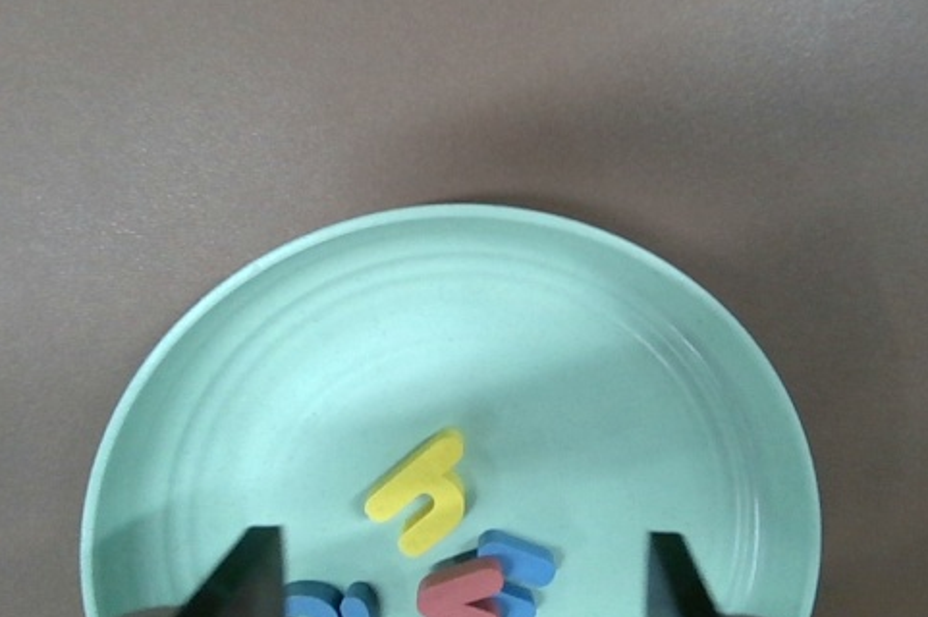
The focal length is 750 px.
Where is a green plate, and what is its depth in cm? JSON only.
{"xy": [620, 413], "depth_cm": 22.0}
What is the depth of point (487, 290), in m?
0.210
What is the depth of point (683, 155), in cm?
21.6
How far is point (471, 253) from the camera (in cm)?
20.3
